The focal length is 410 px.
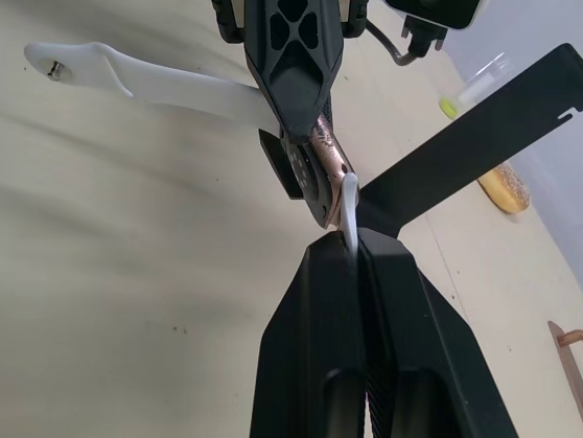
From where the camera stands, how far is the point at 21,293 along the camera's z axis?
0.149m

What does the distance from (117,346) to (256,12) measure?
0.419 feet

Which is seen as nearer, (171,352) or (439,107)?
(171,352)

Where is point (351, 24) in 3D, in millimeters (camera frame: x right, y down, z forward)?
(24, -79, 166)

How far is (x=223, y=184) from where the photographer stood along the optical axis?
0.784ft

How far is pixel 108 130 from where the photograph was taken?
0.208 m

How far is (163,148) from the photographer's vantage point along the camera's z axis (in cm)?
22.5

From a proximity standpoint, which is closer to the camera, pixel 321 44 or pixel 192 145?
pixel 321 44

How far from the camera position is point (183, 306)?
18.3 centimetres

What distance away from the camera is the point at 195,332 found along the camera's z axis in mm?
181

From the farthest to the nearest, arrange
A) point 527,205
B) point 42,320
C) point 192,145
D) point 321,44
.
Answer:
point 527,205 > point 192,145 > point 42,320 > point 321,44

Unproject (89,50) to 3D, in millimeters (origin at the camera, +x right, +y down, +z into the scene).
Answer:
(-55, -46, 113)

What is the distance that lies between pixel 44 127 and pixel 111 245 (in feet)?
0.209

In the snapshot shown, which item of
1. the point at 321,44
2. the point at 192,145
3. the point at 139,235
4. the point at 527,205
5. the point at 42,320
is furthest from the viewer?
the point at 527,205

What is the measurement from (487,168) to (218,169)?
0.573 ft

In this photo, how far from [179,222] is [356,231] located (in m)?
0.138

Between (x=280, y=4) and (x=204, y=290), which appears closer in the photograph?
(x=280, y=4)

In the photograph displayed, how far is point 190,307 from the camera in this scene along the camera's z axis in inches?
7.31

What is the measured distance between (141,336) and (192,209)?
0.071 metres

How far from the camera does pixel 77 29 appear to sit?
23.3 cm

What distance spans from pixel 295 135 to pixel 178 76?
0.041 m

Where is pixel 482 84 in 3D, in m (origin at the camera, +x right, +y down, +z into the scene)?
(0.296, -0.210, 0.628)

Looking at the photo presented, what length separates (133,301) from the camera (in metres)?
0.172
